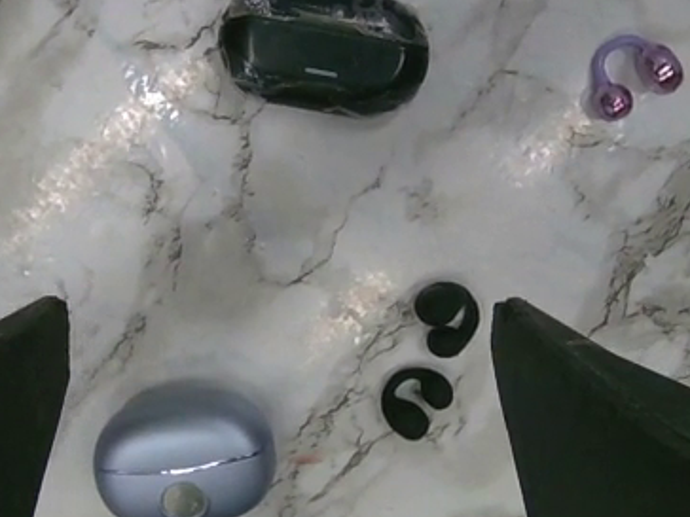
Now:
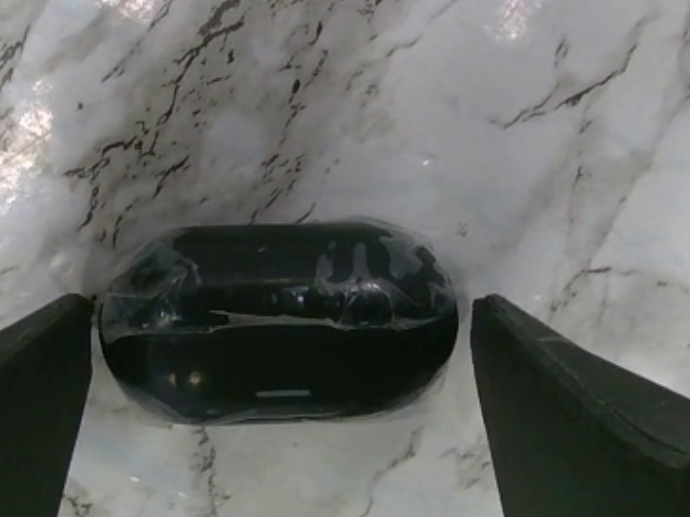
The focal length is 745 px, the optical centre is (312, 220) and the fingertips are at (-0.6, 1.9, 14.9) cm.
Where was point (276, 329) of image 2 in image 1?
[325, 27]
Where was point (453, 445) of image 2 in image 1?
[406, 184]
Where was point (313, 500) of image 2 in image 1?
[308, 209]
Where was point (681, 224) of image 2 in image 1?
[562, 50]
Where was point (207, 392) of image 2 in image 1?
[276, 64]
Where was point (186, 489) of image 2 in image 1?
[226, 182]
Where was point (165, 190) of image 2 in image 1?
out of view
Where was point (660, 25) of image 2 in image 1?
out of view
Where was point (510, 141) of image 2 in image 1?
out of view
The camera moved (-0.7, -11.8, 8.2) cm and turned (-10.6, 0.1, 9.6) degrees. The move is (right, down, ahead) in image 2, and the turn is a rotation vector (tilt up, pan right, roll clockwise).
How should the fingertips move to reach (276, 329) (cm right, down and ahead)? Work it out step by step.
Match in image 1: (325, 27)
Lens distortion: small
Without the rotation = (325, 27) rotated by (10.6, -0.1, -9.6) degrees = (278, -128)
Shift in y = -128 - 329 = -457 px
Pixels from centre = -128 - 220 = -348 px
Depth = (focal length * move down - pixels from centre * move ahead) / shift = (745 * (-11.8) - (-348) * 8.2) / (-457) = (-8791 - (-2853.6)) / (-457) = -5937.4 / (-457) = 13.0 cm
Right of the camera = (x - centre x) * depth / focal length = (276 - 312) * 13.0 / 745 = -0.6 cm
Down from the camera = (y - centre y) * depth / focal length = (329 - 220) * 13.0 / 745 = 1.9 cm
Offset = (right, down, depth) - fingertips = (-0.6, 1.9, 13.0) - (-0.6, 1.9, 14.9) = (0.0, 0.0, -1.9) cm
Would closing now pinch that exact spot? maybe
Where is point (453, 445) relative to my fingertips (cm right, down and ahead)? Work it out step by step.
Match in image 1: (406, 184)
Lens distortion: small
Without the rotation = (406, 184) rotated by (10.6, -0.1, -9.6) degrees = (388, 28)
Shift in y = 28 - 445 = -417 px
Pixels from centre = 28 - 220 = -192 px
Depth = (focal length * move down - pixels from centre * move ahead) / shift = (745 * (-11.8) - (-192) * 8.2) / (-417) = (-8791 - (-1574.4)) / (-417) = -7216.6 / (-417) = 17.3 cm
Right of the camera = (x - centre x) * depth / focal length = (453 - 312) * 17.3 / 745 = 3.3 cm
Down from the camera = (y - centre y) * depth / focal length = (445 - 220) * 17.3 / 745 = 5.2 cm
Offset = (right, down, depth) - fingertips = (3.3, 5.2, 17.3) - (-0.6, 1.9, 14.9) = (3.9, 3.3, 2.4) cm
Would closing now pinch that exact spot? no
